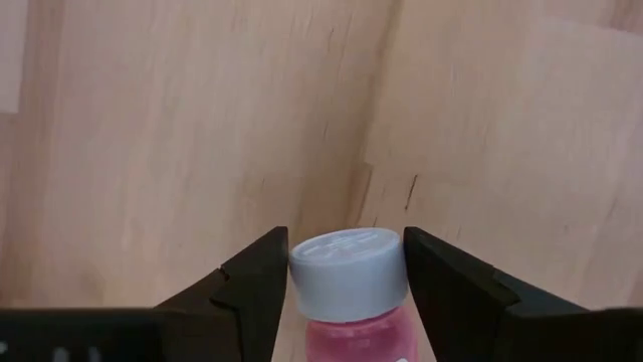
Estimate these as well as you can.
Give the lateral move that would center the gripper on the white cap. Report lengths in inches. 0.1 inches to the left.
